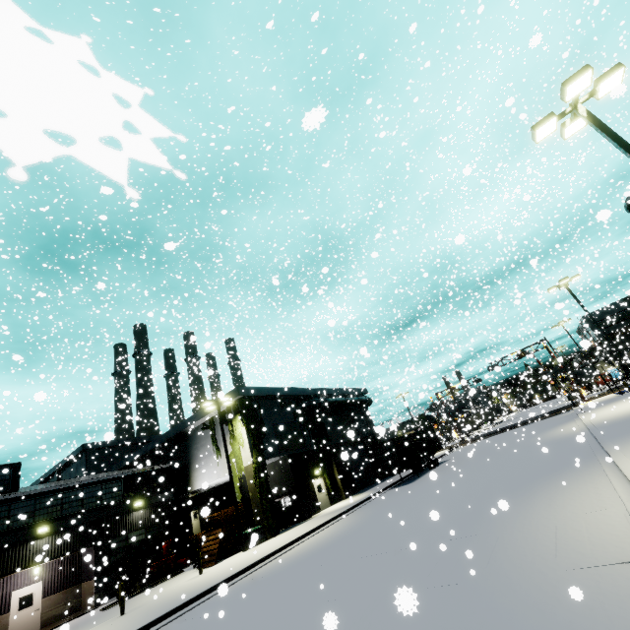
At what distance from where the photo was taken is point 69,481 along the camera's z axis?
971 inches

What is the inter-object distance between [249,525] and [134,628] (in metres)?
18.7

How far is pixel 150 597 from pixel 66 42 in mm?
24812

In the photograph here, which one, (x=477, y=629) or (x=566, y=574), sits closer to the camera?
(x=477, y=629)

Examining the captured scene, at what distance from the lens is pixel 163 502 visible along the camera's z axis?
86.4ft

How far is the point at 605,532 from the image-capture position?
6.50 m

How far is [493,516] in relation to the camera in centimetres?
1008

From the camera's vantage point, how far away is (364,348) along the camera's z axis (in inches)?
249

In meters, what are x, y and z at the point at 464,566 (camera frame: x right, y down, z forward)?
(3.45, 5.83, 7.30)

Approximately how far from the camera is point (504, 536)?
26.7 ft

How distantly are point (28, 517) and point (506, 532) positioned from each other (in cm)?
2725

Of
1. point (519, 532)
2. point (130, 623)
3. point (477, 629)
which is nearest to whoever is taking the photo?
point (477, 629)

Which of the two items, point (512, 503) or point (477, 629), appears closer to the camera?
point (477, 629)

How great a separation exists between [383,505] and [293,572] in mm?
9674

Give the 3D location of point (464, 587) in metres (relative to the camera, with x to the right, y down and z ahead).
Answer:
(3.02, 5.51, 6.37)

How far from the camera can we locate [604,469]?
1045 centimetres

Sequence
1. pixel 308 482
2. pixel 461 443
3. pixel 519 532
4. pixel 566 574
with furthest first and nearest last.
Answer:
pixel 461 443
pixel 308 482
pixel 519 532
pixel 566 574

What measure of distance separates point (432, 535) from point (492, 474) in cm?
874

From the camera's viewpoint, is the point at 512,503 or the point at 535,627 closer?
the point at 535,627

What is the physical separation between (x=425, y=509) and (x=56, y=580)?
24807 millimetres

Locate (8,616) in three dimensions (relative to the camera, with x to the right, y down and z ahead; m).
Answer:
(-18.31, 18.02, 18.81)

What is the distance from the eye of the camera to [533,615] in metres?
4.80

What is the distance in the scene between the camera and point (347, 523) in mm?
18359
